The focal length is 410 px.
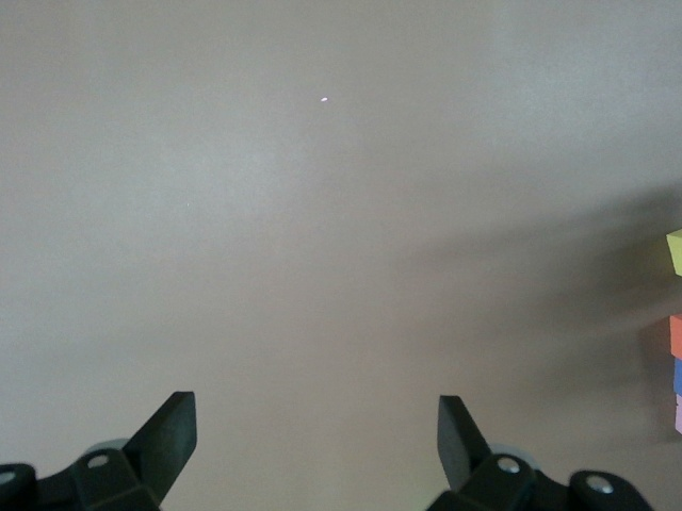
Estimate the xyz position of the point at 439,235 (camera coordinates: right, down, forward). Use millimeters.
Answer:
(130, -33, 565)

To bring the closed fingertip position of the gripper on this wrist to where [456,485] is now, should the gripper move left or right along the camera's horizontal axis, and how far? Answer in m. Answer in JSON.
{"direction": "right", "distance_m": 0.047}

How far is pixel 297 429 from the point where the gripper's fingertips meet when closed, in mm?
515

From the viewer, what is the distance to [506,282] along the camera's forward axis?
0.57m

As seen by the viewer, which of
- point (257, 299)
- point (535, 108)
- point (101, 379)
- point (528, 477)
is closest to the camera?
point (528, 477)

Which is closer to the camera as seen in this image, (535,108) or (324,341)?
(535,108)

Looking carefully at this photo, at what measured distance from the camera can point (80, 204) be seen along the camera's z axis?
1.906 ft

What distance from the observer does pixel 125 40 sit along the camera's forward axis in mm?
534

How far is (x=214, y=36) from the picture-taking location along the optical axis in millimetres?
527

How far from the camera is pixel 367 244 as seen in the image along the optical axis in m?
0.57

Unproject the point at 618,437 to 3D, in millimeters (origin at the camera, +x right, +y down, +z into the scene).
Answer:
(410, 265, 612)

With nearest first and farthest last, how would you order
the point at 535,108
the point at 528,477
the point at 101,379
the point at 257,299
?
the point at 528,477 < the point at 535,108 < the point at 257,299 < the point at 101,379

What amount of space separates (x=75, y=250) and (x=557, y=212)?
26.79 inches

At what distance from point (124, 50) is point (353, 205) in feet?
1.19

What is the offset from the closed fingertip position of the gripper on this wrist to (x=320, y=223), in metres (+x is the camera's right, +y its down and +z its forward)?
(-0.023, -0.113, 0.405)

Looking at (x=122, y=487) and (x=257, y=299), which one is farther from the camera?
(x=257, y=299)

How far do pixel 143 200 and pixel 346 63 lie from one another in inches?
13.16

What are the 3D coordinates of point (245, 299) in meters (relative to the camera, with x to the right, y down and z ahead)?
(-0.143, 0.057, 0.597)

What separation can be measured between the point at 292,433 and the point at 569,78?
2.065 ft

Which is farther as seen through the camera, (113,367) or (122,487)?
(113,367)

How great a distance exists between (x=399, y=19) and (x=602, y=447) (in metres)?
0.67

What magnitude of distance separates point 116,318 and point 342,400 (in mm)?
360

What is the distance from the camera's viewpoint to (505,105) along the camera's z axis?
0.53m

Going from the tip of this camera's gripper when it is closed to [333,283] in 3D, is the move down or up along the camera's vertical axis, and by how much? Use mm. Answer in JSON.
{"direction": "up", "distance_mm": 29}

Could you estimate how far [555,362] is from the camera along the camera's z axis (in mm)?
593

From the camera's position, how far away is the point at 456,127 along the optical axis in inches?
21.07

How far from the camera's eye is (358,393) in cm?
61.8
